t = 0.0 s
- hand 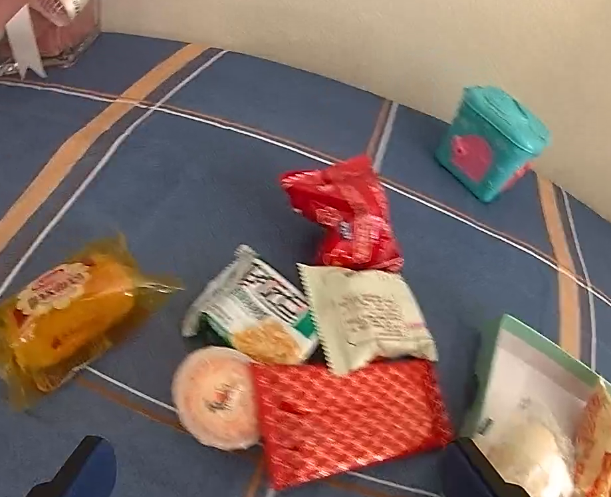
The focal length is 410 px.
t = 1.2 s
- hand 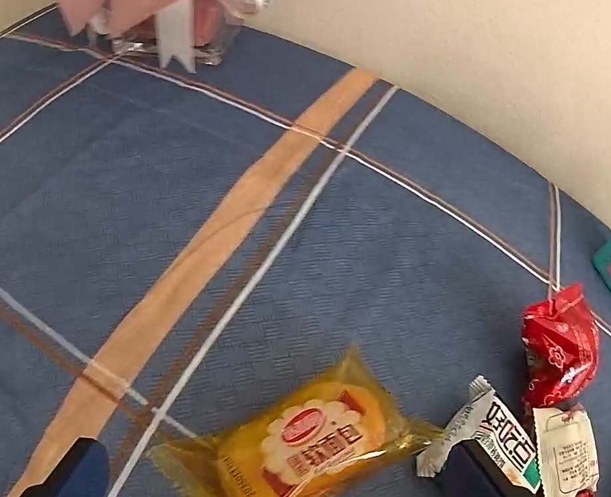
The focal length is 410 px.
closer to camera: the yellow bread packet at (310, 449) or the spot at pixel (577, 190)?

yellow bread packet at (310, 449)

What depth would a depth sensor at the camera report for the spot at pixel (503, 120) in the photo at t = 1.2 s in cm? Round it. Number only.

40

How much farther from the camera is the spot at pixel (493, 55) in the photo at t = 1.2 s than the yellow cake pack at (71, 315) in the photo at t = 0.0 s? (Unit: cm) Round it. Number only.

19

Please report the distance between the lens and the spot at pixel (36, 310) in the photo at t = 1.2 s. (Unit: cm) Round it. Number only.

18

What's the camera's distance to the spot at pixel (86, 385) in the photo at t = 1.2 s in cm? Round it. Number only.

17

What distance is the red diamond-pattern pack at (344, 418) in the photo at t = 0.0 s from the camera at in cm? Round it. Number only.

19

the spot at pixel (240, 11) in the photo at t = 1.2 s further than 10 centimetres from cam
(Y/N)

Y

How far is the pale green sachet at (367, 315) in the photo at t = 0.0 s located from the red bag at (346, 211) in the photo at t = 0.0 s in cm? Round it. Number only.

7

